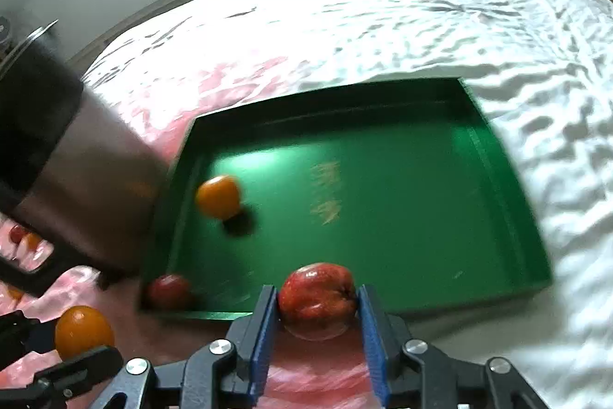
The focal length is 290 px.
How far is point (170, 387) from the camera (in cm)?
6.4
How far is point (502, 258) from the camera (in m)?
0.180
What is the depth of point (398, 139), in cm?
25.6
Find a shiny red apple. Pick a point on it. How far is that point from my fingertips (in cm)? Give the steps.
Where the fingertips would meet: pixel (319, 297), depth ≈ 12.9 cm
Shiny red apple: pixel (317, 300), depth ≈ 10.6 cm
Forward = object depth - fingertip depth = 10.6 - 12.9 = -2.3 cm
Right of the fingertips ≈ -0.1 cm
Down from the fingertips ≈ -0.5 cm
Total distance = √(forward² + right² + down²) = √((-2.3)² + (-0.1)² + (-0.5)²) = 2.4 cm
